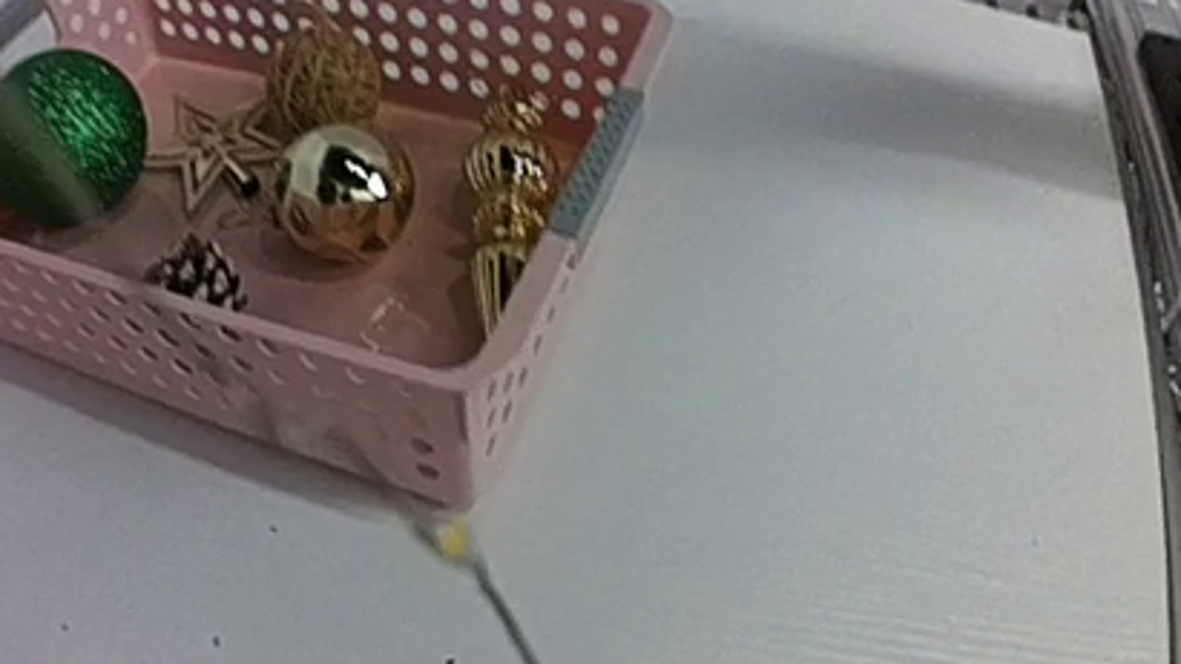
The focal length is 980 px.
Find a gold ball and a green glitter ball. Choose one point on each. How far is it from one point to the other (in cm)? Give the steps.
Gold ball: at (340, 173), depth ~ 36.8 cm
Green glitter ball: at (58, 142), depth ~ 36.6 cm
Gap in the image plane ~ 12.3 cm
Depth gap = 36.8 - 36.6 = 0.2 cm
Distance = sqrt(gap in the image plane**2 + depth gap**2) = sqrt(12.3**2 + 0.2**2) = 12.3 cm
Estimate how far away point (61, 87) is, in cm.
37.0
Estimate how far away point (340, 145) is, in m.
0.371
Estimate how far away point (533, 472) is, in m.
0.334
